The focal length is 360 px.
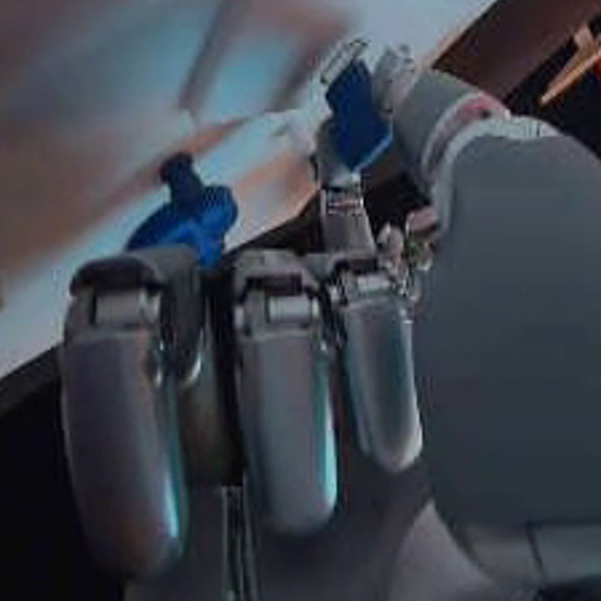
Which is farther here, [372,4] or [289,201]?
[289,201]

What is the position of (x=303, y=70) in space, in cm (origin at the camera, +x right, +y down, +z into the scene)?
(-0.2, -6.8, 12.6)

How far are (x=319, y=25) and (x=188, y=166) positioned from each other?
0.066 meters

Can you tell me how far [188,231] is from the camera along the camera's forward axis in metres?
0.172

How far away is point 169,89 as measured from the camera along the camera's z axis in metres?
0.101

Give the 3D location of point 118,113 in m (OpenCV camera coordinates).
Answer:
(-0.055, -0.039, 0.097)

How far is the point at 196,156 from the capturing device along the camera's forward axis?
14.6 centimetres

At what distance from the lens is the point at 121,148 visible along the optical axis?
0.112m

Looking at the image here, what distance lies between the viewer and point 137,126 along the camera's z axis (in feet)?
0.353

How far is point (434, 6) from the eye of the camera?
0.427 ft

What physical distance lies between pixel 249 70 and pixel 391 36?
0.226 feet

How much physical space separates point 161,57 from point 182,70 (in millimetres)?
10

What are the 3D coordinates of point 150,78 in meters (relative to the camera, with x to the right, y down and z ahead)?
(-0.045, -0.046, 0.093)

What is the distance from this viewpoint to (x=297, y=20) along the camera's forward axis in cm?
9.9

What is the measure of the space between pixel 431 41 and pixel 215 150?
12.1 centimetres

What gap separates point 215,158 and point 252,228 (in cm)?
13.7

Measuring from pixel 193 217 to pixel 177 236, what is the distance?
0.024 meters

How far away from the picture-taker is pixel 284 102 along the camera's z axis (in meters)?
0.140

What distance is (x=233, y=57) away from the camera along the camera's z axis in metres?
0.100
